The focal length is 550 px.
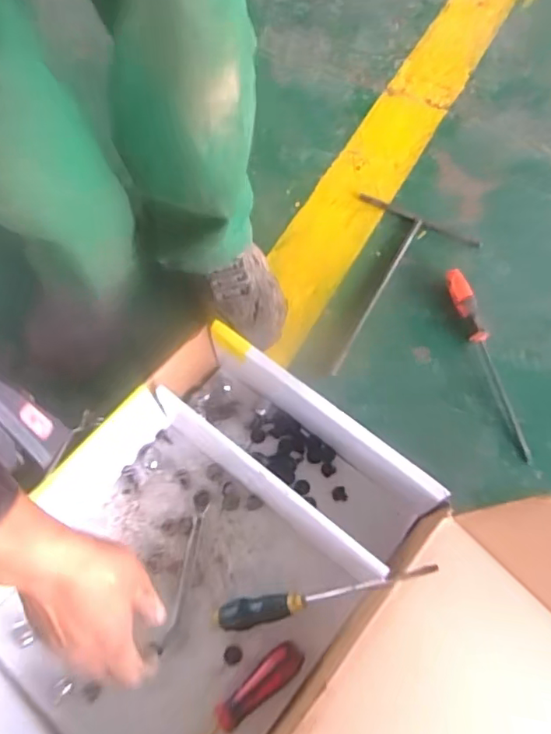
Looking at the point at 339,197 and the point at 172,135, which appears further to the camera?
the point at 339,197

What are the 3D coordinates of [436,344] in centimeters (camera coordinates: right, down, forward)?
(21.9, -3.0, 75.7)

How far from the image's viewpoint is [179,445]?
2.265 feet

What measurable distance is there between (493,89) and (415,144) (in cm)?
20.6

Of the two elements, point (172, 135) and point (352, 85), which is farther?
point (352, 85)

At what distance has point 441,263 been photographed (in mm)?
802

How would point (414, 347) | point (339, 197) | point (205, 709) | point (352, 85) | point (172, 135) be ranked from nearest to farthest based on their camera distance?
point (172, 135)
point (205, 709)
point (414, 347)
point (339, 197)
point (352, 85)

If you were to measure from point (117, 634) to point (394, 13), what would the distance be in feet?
3.665

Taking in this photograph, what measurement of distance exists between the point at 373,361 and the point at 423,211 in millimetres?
261

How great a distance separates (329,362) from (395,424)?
0.384ft

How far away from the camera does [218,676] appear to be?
0.587 meters

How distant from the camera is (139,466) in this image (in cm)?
67.5

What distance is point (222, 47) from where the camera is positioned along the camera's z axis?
1.482ft

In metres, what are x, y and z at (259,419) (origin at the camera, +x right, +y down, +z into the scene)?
(-0.020, 0.067, 0.705)

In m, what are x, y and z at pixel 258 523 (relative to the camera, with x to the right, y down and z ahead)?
(-0.020, 0.185, 0.654)

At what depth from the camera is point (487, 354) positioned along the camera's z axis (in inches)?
29.10

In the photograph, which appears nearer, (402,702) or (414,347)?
(402,702)

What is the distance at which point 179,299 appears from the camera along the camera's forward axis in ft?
2.486

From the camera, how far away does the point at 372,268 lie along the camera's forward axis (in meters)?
0.804

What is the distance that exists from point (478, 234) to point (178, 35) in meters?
0.548

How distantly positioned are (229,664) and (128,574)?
0.248m

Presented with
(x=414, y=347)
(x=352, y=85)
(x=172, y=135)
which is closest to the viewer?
(x=172, y=135)

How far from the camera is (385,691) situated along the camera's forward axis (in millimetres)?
646
